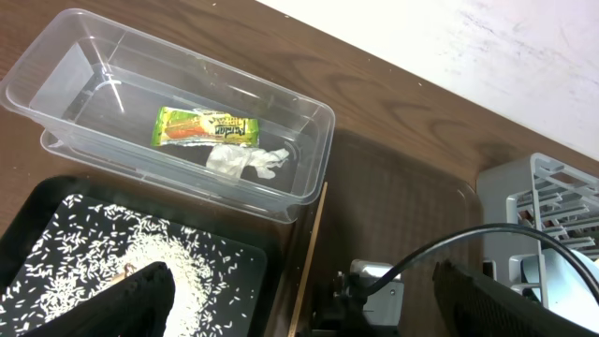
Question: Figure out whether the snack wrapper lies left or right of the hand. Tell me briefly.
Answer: Left, I think.

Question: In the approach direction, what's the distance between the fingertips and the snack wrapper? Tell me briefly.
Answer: Estimated 321 mm.

